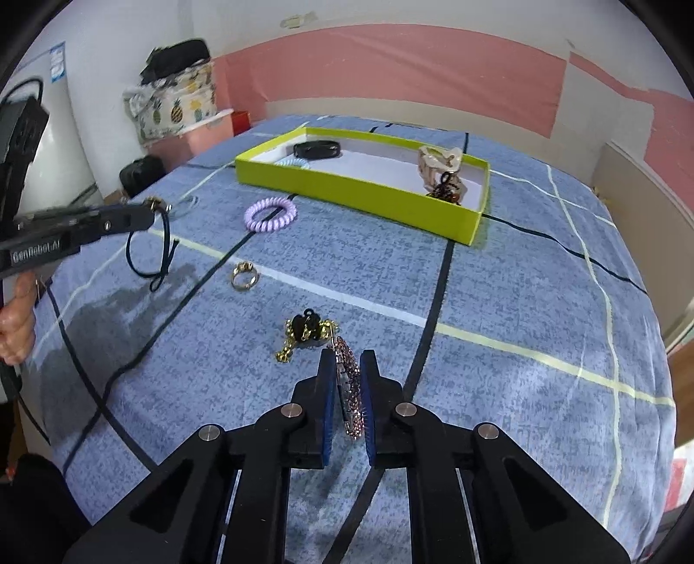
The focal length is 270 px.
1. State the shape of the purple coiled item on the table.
It is ring-shaped.
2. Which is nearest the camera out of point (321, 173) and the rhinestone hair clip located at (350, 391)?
The rhinestone hair clip located at (350, 391)
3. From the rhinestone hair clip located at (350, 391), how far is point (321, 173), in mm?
191 mm
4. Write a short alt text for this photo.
A gripper reaches toward a glittery item on a blue cloth-covered table, with hair accessories and a shallow box nearby.
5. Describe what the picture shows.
A wrist-level view shows dark gripper jaws around a sparkly item on a blue table covering with black and pale lines, with a purple coiled hair tie, a gold-coloured ring, other small accessories and a yellow-green box with a white inside further back, while another gripper and part of a hand appear at the left.
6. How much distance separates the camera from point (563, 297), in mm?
169 mm
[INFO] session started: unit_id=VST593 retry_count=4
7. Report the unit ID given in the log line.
The unit ID is VST593.
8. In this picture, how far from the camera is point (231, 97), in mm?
1467 mm
